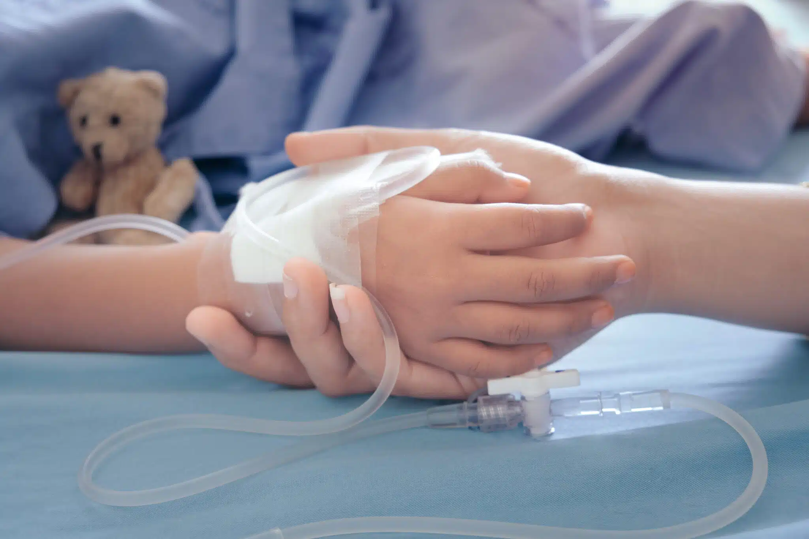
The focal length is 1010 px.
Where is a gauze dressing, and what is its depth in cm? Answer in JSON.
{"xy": [305, 230], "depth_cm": 33.0}
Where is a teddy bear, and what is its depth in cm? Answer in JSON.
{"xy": [122, 153], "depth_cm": 43.5}
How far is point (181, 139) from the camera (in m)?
0.48
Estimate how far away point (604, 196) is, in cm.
36.2
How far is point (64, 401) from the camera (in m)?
0.34
